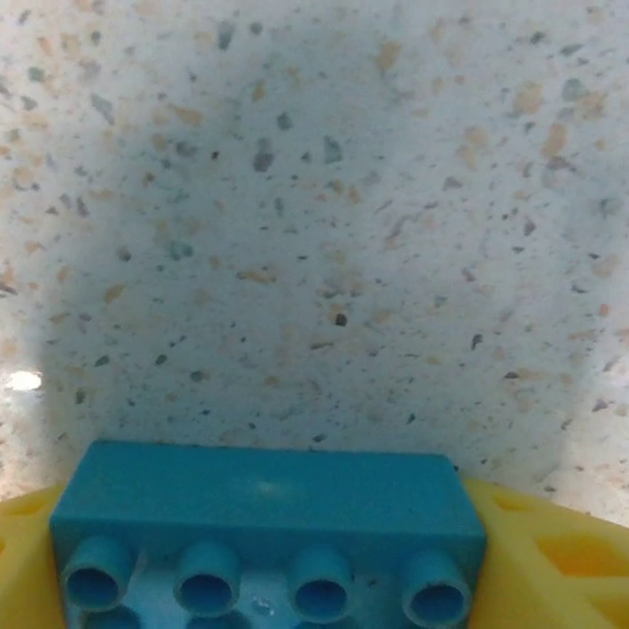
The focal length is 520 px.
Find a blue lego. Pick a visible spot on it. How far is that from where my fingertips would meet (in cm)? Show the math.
Where the fingertips would meet: pixel (265, 510), depth ≈ 9.3 cm
Blue lego: pixel (174, 536), depth ≈ 7.4 cm
Ahead = object depth − fingertip depth = 7.4 − 9.3 = -1.9 cm
Right of the fingertips ≈ -1.3 cm
Down from the fingertips ≈ -0.3 cm
Straight-line distance = √(ahead² + right² + down²) = √((-1.9)² + (-1.3)² + (-0.3)²) = 2.3 cm
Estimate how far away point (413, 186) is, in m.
0.074
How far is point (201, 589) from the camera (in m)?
0.074
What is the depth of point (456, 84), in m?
0.069
